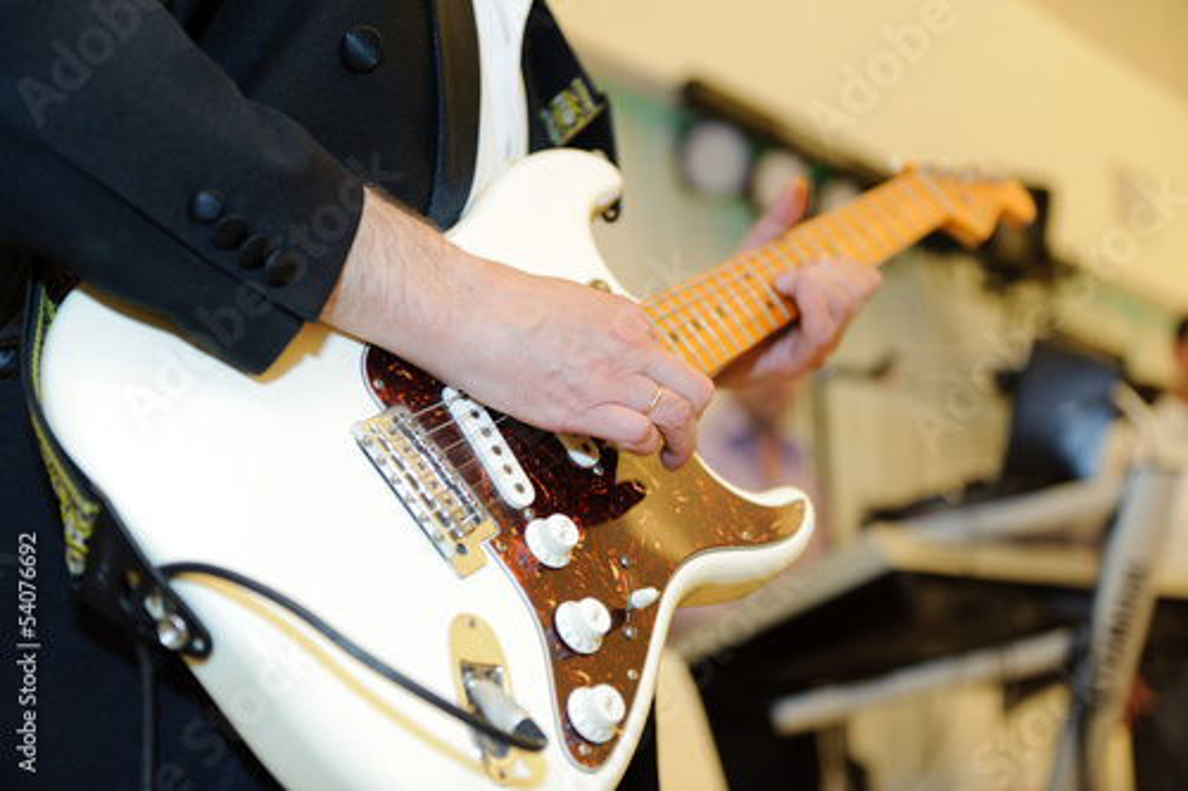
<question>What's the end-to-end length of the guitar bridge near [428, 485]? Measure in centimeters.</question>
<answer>8.0 centimeters.</answer>
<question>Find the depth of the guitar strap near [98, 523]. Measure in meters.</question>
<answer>0.464 meters.</answer>
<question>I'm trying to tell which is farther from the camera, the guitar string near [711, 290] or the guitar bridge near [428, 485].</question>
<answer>The guitar string.</answer>
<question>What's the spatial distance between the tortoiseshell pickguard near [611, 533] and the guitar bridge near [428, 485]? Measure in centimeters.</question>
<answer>10.5 centimeters.</answer>
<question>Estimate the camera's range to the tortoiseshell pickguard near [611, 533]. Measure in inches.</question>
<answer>23.7 inches.</answer>
